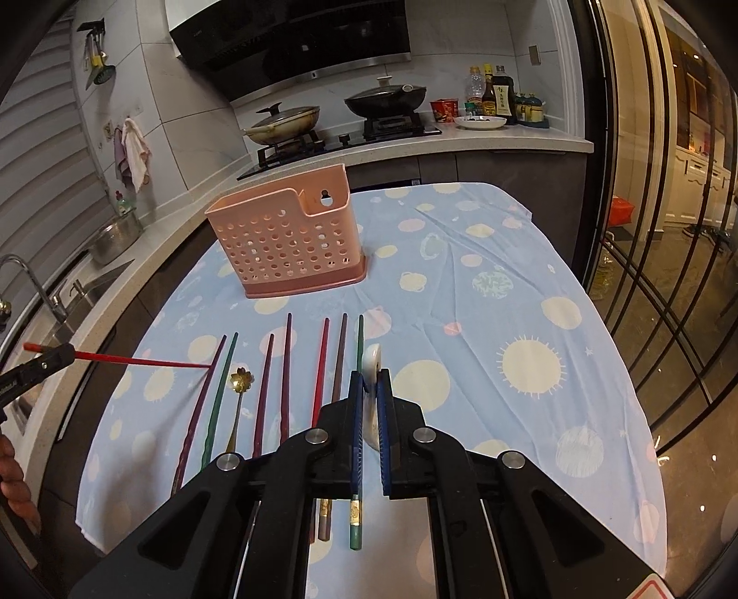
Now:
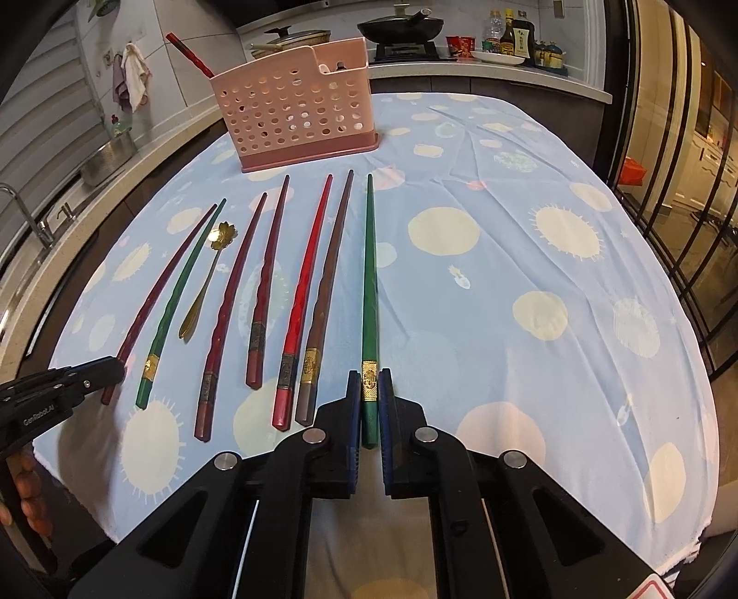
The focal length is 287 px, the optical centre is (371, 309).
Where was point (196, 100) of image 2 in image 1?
[195, 183]
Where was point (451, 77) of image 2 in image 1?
[437, 154]
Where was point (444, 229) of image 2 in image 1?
[421, 385]
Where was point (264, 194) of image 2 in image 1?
[271, 335]
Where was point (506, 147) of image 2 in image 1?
[486, 263]
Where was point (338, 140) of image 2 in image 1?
[329, 274]
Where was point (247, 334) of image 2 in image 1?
hidden
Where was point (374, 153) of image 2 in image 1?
[363, 285]
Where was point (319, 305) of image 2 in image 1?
hidden
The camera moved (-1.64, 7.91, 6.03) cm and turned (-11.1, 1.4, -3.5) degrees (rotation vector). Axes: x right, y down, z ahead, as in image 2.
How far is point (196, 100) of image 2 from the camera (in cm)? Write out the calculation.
Same point in image 1: (195, 183)
Lens distortion: too large to triangulate
Depth ≈ 69.0 cm
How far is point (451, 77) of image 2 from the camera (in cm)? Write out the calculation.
Same point in image 1: (437, 154)
Lens distortion: too large to triangulate
Depth ≈ 60.7 cm
